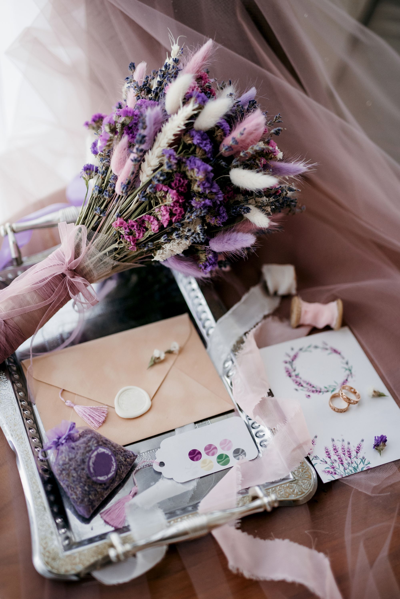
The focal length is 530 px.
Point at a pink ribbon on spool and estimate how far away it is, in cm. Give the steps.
Location: (316, 314)
Endpoints: (290, 311), (342, 315)
Apparent size = √((342 − 290)² + (315 − 311)²) = 52 px
Physical size ≈ 5.8 cm
Distance from the camera = focal length × physical size / apparent size = 530 × 5.8 / 52 = 59.1 cm
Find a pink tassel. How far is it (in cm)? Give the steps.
Location: (119, 505)
Endpoints: (109, 525), (148, 459)
Apparent size = √((148 − 109)² + (525 − 459)²) = 77 px
Physical size ≈ 6.3 cm
Distance from the camera = focal length × physical size / apparent size = 530 × 6.3 / 77 = 43.4 cm
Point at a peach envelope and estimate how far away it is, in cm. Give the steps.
Location: (125, 368)
Endpoints: (33, 384), (218, 376)
Apparent size = √((218 − 33)² + (384 − 376)²) = 185 px
Physical size ≈ 18.4 cm
Distance from the camera = focal length × physical size / apparent size = 530 × 18.4 / 185 = 52.7 cm
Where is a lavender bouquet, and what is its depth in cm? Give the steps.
Location: (184, 168)
Endpoints: (170, 266), (209, 40)
Apparent size = √((209 − 170)² + (266 − 40)²) = 229 px
Physical size ≈ 20.2 cm
Distance from the camera = focal length × physical size / apparent size = 530 × 20.2 / 229 = 46.8 cm
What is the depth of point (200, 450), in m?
0.481
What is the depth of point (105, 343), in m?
0.557
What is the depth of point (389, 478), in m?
0.485
